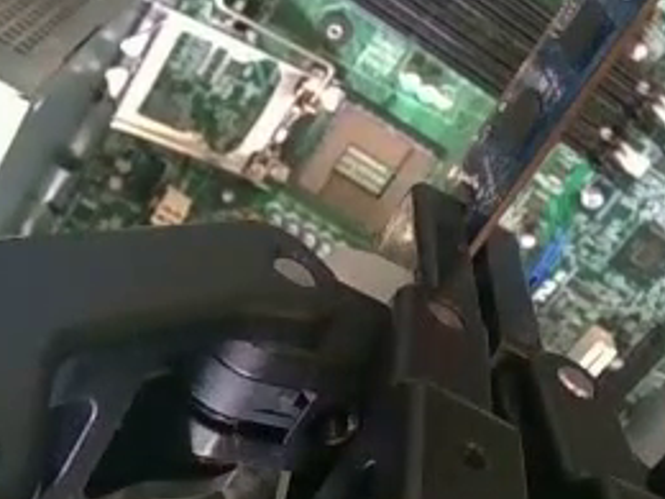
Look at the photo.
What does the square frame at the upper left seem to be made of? Shiny metal
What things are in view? Motherboard, memory stick, metal socket frame, black gripper
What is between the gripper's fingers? A thin memory stick
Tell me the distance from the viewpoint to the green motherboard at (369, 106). 36.3 centimetres
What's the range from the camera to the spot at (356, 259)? 13.4 centimetres
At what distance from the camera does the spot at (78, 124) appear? 36.7 centimetres
